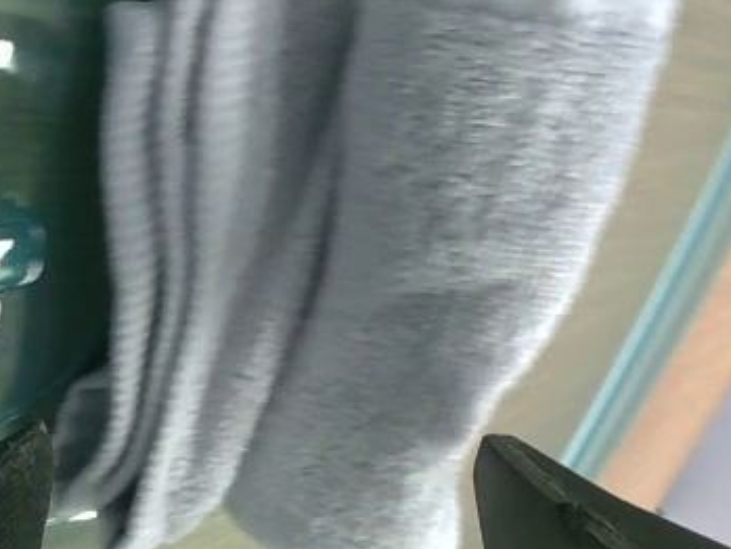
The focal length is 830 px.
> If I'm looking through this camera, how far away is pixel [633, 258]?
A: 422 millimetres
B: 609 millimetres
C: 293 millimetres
A
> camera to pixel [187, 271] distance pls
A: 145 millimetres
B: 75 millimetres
A
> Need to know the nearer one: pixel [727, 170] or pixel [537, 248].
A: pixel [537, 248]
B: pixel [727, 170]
A
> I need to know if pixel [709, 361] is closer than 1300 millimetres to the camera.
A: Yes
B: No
A
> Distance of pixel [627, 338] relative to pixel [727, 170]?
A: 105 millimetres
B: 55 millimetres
A
